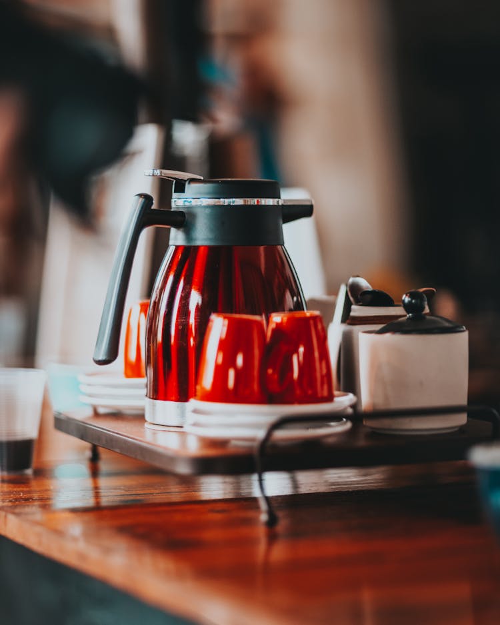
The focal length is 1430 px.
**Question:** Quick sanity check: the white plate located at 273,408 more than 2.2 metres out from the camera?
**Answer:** No

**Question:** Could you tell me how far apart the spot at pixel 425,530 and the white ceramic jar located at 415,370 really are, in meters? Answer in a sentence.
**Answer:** The estimated distance from the white ceramic jar located at 415,370 to the spot at pixel 425,530 is 0.14 metres.

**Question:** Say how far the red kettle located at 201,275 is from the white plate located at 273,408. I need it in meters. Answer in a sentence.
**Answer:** The direct distance between the red kettle located at 201,275 and the white plate located at 273,408 works out to 0.17 metres.

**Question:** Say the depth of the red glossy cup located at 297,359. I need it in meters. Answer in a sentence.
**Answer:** Along the camera's viewing axis, the red glossy cup located at 297,359 is 1.21 metres out.

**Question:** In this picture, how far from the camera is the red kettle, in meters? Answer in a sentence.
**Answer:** The red kettle sits 1.29 metres from the camera.

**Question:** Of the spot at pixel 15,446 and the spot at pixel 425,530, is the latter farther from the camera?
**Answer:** No

